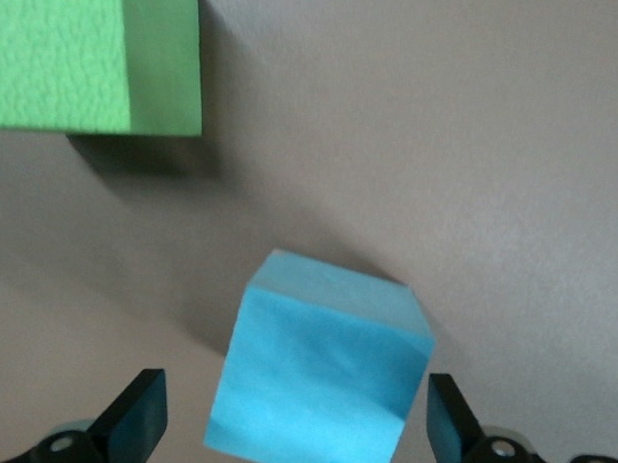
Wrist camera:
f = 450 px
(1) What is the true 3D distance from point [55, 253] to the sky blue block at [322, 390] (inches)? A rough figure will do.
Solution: 5 in
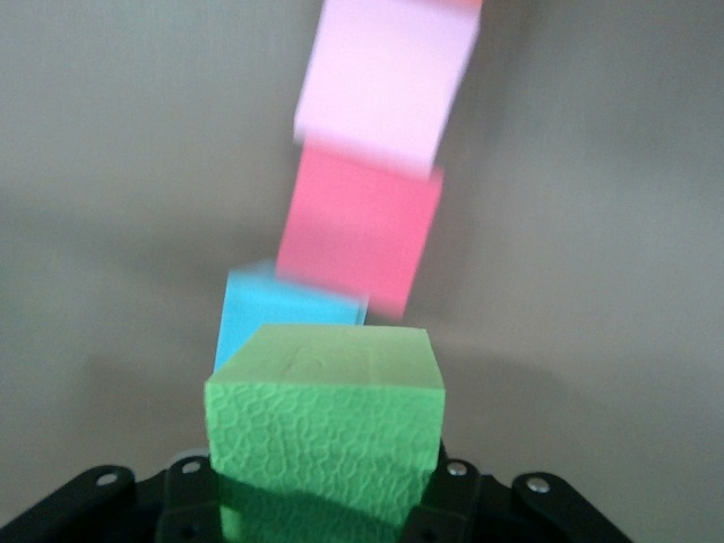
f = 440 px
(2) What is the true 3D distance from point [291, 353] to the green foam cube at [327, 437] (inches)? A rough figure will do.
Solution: 1 in
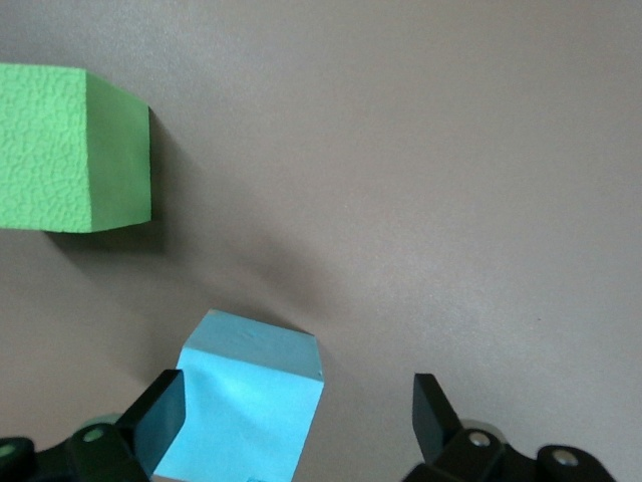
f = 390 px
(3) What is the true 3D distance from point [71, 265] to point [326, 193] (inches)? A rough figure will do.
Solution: 6 in
